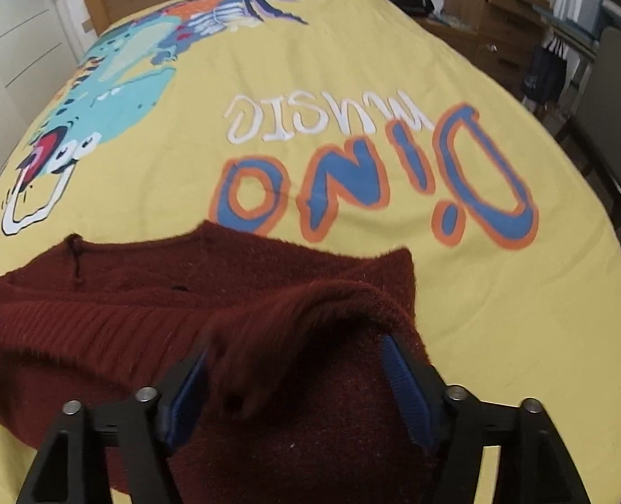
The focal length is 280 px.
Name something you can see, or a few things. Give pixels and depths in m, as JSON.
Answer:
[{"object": "bedspread", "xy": [514, 296], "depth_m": 0.197}]

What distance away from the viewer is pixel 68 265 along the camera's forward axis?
0.699ft

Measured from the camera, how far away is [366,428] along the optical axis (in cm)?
12.3

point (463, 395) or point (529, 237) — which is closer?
point (463, 395)

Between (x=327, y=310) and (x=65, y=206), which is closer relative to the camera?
(x=327, y=310)

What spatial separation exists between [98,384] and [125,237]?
0.154 metres

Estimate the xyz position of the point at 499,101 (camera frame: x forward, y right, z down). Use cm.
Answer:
(37.2, 34.5, -27.9)

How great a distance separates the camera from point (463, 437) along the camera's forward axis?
2.02 inches

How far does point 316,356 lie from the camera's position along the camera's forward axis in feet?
0.455

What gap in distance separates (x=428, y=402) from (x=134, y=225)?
0.292 m

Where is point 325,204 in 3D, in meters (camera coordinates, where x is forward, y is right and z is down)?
(0.247, 0.013, -0.042)

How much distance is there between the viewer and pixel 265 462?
0.121 m

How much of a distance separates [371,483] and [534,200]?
0.329 m

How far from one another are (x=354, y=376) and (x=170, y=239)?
19.1cm

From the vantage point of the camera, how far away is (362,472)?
11.2cm

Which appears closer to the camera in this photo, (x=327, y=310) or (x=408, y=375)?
(x=408, y=375)

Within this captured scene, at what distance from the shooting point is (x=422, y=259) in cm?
21.7

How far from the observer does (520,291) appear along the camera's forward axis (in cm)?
19.9
